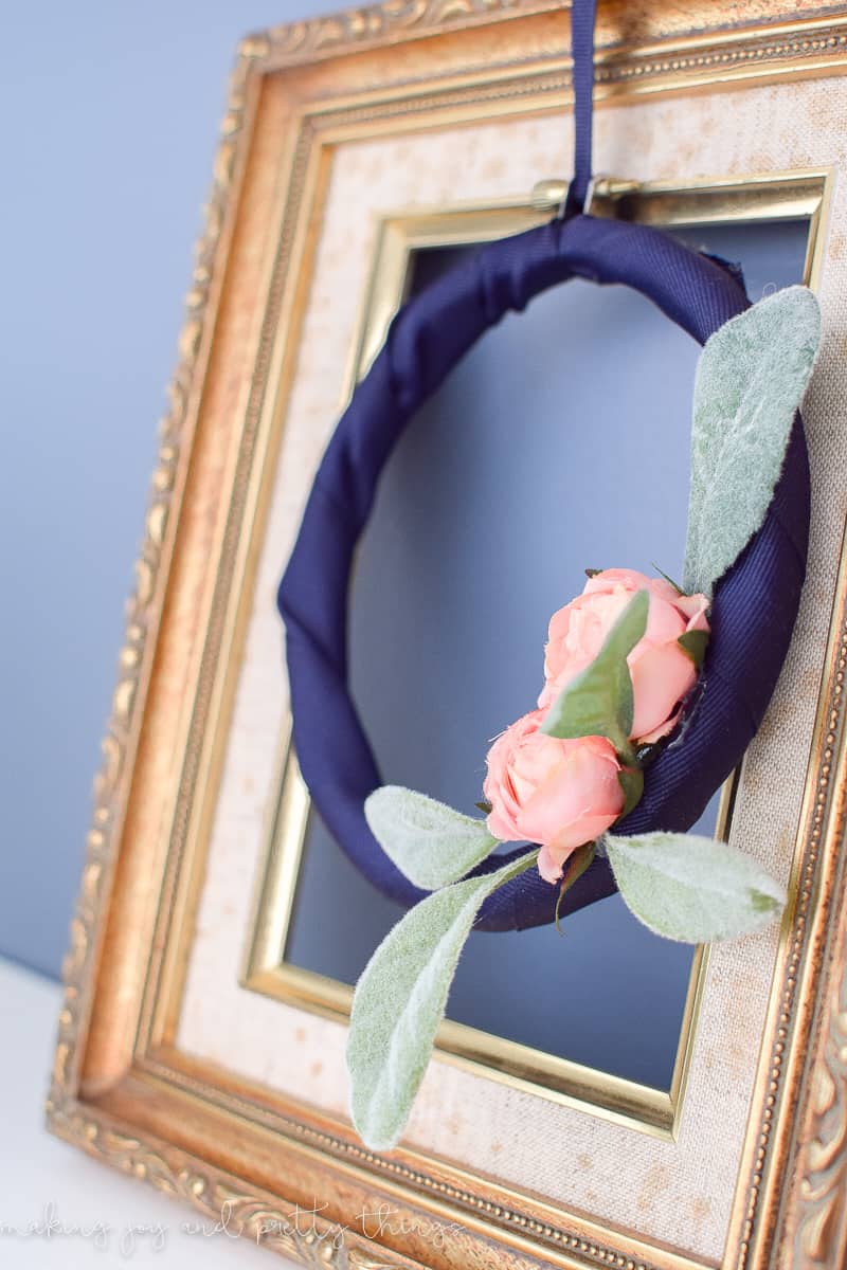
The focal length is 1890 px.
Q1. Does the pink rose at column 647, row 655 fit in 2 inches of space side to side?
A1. yes

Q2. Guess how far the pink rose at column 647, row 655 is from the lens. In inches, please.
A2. 14 inches

